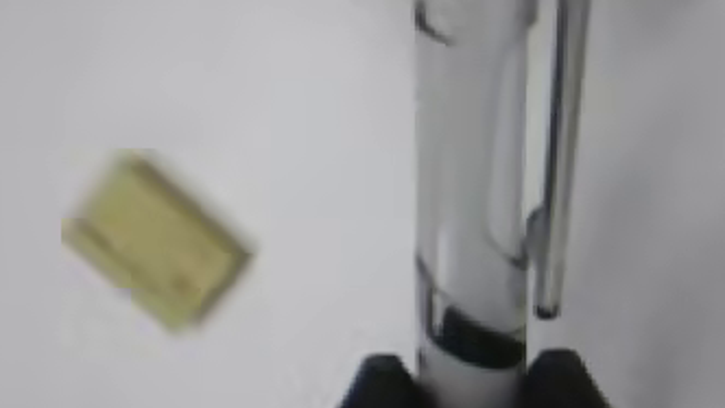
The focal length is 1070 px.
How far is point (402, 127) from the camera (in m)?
0.223
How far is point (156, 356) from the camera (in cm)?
23.4
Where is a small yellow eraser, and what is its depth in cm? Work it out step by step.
Position in the image: (143, 232)
Edge pixels: (95, 192), (221, 296)
Span in pixels = sqrt((221 - 95)^2 + (296 - 192)^2) = 163 px
Actual span: about 3.4 cm
Distance = focal length * actual span / span in pixels = 1070 * 3.4 / 163 = 22.3 cm
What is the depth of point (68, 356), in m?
0.235
